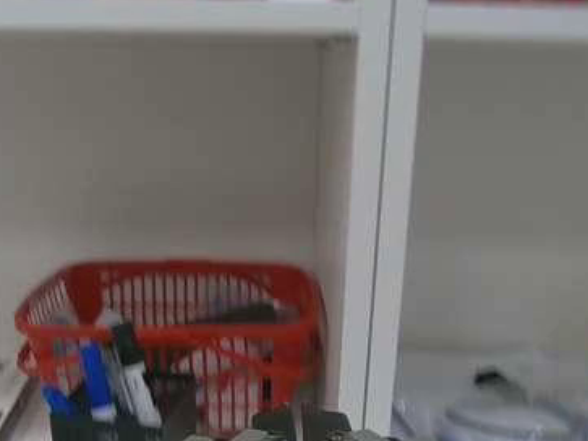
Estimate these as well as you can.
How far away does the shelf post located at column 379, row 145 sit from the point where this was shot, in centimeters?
about 39.2 cm
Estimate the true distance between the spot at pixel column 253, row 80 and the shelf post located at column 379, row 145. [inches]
about 9.9 in
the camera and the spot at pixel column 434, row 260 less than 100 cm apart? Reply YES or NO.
YES
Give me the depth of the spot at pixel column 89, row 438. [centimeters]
about 35.7 cm
